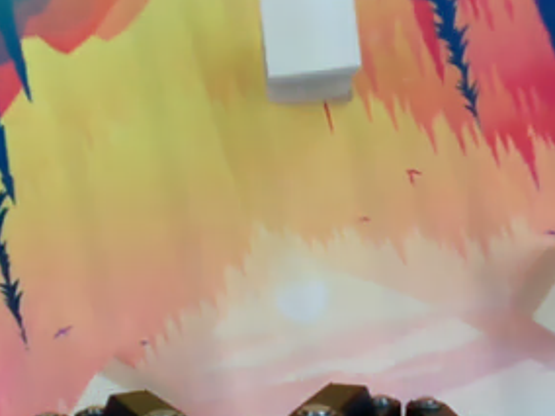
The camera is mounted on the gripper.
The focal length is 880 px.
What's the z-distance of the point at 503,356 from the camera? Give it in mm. 354 mm
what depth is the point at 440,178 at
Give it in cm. 35.3 cm
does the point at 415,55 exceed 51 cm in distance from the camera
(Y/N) N
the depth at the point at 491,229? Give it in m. 0.353 m
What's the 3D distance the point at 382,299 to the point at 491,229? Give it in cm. 5.1 cm
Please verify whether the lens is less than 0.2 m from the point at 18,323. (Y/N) N
